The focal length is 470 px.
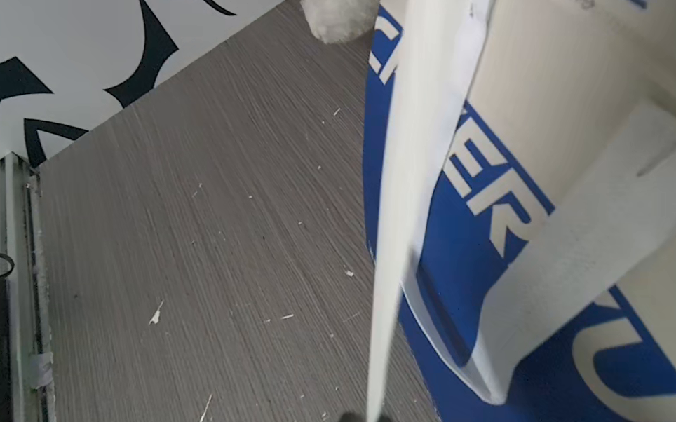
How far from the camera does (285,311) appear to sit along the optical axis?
15.22 inches

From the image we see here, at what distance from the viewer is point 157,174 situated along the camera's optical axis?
54.4 centimetres

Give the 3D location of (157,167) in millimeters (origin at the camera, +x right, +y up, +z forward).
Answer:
(-200, 48, 553)

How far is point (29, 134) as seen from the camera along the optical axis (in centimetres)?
67.4

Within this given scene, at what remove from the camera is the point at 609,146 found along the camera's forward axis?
0.110 m

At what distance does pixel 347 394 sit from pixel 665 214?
0.266 meters

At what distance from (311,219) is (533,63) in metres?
0.307

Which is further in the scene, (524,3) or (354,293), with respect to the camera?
(354,293)

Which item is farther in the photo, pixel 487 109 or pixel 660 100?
pixel 487 109

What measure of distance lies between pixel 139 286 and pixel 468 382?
356mm

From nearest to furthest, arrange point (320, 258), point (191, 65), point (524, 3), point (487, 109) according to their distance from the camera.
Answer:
point (524, 3)
point (487, 109)
point (320, 258)
point (191, 65)

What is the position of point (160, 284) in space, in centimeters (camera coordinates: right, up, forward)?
(-15.8, -6.0, 45.5)

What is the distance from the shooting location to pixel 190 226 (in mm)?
481

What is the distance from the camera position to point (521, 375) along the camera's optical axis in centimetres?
16.2

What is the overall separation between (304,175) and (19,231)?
350mm

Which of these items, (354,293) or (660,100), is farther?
(354,293)

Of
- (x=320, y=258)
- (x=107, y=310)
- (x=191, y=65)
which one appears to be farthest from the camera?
(x=191, y=65)

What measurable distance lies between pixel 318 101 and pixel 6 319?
0.360m

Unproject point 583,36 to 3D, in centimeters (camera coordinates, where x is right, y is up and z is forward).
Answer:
(6.3, 4.2, 11.3)

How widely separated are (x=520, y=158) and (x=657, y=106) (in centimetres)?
5.0

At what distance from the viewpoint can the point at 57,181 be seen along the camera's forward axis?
615 millimetres

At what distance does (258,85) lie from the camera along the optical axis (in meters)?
0.565

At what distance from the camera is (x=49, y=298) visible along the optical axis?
504 millimetres
